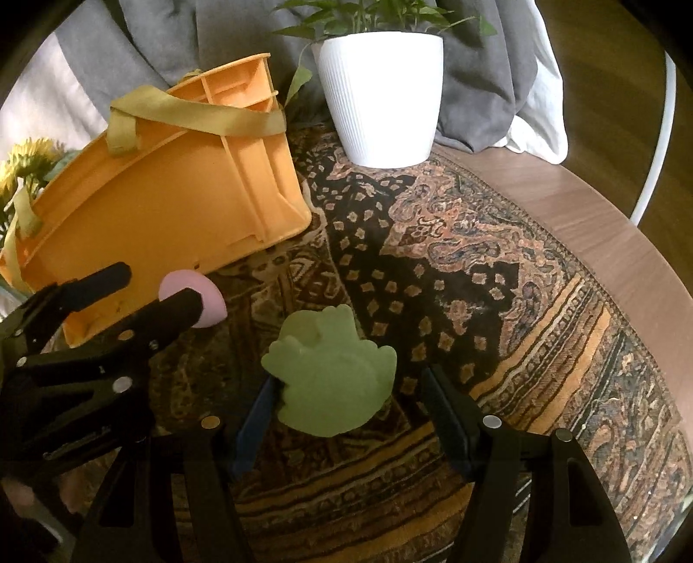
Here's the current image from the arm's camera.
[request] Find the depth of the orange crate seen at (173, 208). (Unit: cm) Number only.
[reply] 14.6
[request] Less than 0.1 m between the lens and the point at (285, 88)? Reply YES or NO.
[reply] NO
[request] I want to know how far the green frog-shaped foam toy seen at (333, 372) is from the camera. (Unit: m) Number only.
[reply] 0.104
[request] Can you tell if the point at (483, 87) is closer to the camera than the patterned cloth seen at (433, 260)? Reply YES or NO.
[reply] NO
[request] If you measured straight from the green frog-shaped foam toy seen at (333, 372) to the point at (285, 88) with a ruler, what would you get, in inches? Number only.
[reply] 15.1
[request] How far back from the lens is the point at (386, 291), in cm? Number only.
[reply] 16.4
